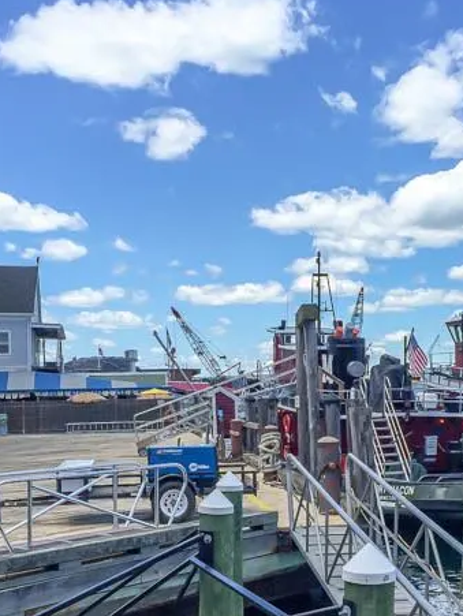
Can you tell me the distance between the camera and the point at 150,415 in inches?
1782

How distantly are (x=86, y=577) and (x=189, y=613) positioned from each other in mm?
2106

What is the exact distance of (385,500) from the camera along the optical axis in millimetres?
17202

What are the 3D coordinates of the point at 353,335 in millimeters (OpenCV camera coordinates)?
(3790, 867, 24218)

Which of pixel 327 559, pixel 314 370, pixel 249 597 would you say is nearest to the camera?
pixel 249 597

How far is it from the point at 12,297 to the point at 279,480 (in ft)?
117

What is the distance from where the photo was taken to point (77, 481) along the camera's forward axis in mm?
12755

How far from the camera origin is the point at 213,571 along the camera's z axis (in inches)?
228

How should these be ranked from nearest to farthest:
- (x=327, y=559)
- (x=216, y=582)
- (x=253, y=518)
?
(x=216, y=582) → (x=327, y=559) → (x=253, y=518)

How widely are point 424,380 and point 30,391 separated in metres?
26.5

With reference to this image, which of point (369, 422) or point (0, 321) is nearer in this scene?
point (369, 422)

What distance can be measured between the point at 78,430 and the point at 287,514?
3016 cm

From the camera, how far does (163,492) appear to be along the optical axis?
1106cm

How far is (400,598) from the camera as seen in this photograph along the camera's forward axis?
8.61 meters

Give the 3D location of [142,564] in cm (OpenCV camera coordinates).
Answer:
(-70, 202, 602)

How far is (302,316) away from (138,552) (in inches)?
206

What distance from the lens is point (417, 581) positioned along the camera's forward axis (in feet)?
43.0

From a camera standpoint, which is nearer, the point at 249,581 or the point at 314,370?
the point at 249,581

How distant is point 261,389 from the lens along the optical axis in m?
24.4

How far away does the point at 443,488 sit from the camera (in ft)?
61.1

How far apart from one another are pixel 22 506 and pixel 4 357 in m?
37.2

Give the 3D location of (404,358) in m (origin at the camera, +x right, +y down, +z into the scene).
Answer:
(7.03, 2.05, 31.26)
